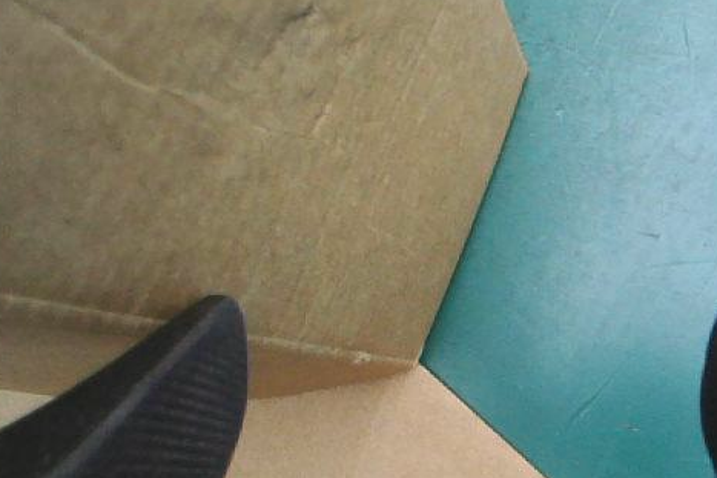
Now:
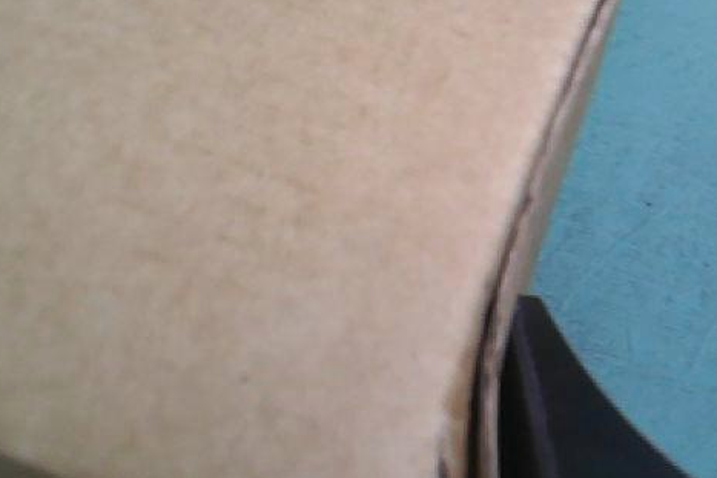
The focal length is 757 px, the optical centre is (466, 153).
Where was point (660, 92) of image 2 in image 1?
out of view
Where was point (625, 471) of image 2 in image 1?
on the gripper
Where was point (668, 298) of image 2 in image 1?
out of view
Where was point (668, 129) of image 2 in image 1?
out of view
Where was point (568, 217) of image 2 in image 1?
out of view
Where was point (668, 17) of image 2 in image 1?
out of view
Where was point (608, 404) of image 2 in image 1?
on the gripper
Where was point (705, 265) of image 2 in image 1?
out of view
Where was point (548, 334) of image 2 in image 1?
on the gripper
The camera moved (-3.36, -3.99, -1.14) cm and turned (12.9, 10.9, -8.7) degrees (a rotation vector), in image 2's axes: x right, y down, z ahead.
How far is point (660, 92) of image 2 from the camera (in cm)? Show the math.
Match in image 1: out of view, so can't triangulate
Depth by eye: about 32.1 cm
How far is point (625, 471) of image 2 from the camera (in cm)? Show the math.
Match in image 1: it moves with the camera, so can't triangulate
Depth by eye: about 7.4 cm
